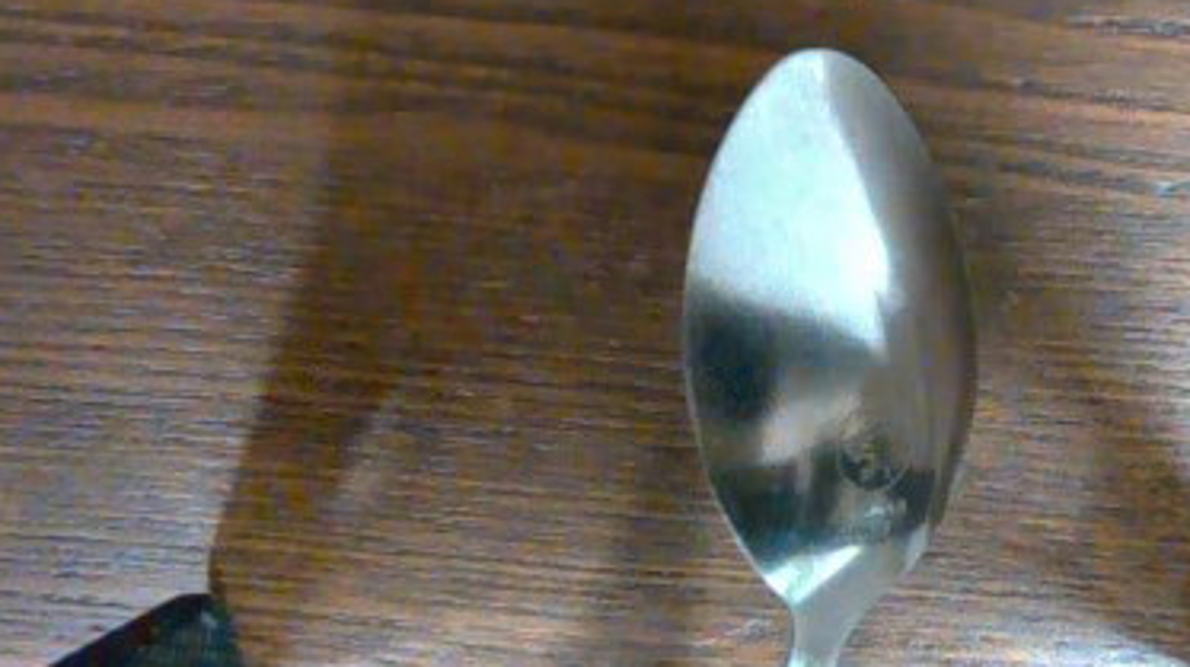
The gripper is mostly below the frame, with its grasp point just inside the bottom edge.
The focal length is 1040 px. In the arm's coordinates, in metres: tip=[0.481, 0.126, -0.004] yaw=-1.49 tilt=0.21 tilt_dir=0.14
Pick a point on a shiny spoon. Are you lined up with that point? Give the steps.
Shiny spoon: pixel (834, 352)
Going straight down, the gripper lands at: (731, 629)
Offset right in the image ~ 0.008 m
Offset up in the image ~ 0.029 m
Image right, in the arm's axes = (cos(yaw), sin(yaw)) = (cos(-1.49), sin(-1.49)) = (0.081, -0.997)
Image up, in the arm's axes = (-sin(yaw), cos(yaw)) = (0.997, 0.081)
Move = offset right * image right + offset up * image up = 0.008 * (0.081, -0.997) + 0.029 * (0.997, 0.081) = (0.030, -0.006) m
Target = tip + move = (0.481, 0.126) + (0.030, -0.006) = (0.511, 0.120) m
Length of the move = sqrt(0.030**2 + (-0.006)**2) = 0.031 m
Lined up (within 0.02 m)? 0.031 >= 0.02, so no
